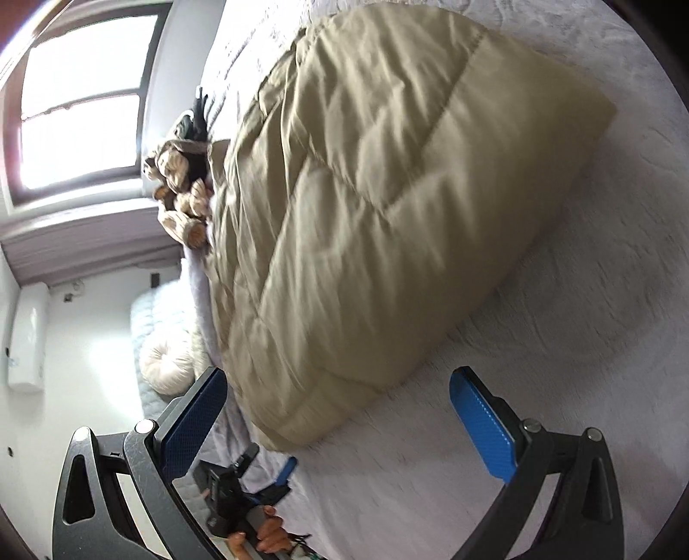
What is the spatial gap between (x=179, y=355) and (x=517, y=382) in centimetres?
141.2

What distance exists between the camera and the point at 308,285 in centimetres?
11.5

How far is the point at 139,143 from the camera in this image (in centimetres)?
120.6

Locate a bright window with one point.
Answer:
(82, 104)

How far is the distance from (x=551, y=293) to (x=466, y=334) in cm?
5.0

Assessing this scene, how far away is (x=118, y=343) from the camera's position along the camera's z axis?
53.97 inches

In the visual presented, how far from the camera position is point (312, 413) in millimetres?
180

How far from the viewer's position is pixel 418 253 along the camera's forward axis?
0.265 ft

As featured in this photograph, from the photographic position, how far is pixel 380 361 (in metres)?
0.114

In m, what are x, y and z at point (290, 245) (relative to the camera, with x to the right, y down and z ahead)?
(-0.023, -0.023, 0.124)

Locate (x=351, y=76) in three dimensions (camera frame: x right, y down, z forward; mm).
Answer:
(5, -91, 84)

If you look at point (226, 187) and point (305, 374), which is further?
point (226, 187)

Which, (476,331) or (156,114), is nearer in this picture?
(476,331)

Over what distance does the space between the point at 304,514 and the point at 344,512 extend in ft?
0.974

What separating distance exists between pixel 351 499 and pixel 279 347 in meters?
0.246

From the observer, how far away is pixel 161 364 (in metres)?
1.114

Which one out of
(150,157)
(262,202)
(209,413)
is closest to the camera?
(209,413)

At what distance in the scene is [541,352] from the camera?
87 millimetres

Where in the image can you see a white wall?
(86,345)
